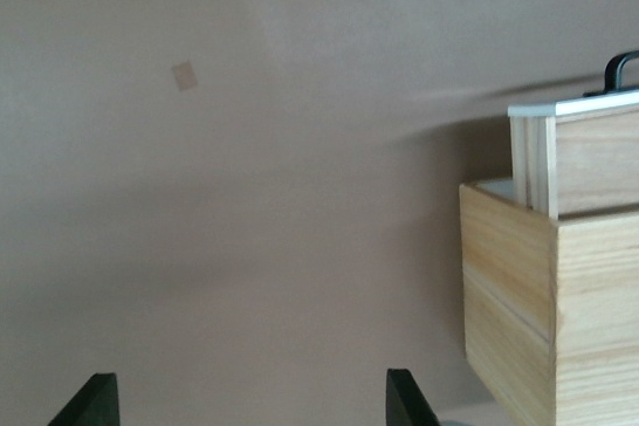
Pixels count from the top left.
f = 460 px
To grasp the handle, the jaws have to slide right.
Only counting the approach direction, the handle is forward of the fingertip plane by 9 inches.
